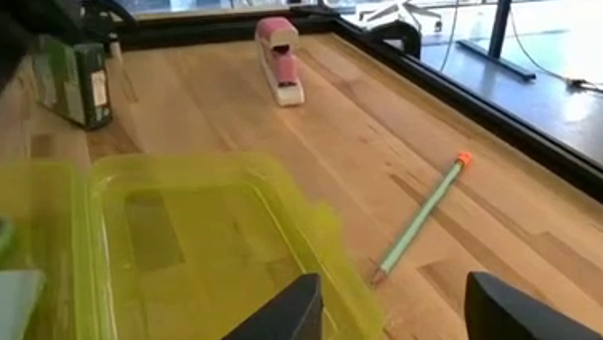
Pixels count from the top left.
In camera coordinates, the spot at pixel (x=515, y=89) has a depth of 10.3 ft.
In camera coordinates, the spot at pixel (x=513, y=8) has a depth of 13.3 ft.
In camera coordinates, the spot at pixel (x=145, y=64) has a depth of 2.2 ft.
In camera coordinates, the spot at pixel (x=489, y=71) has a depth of 11.2 ft.
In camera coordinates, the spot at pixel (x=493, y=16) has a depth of 12.2 ft.
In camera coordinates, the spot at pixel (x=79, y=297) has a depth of 0.9 ft.
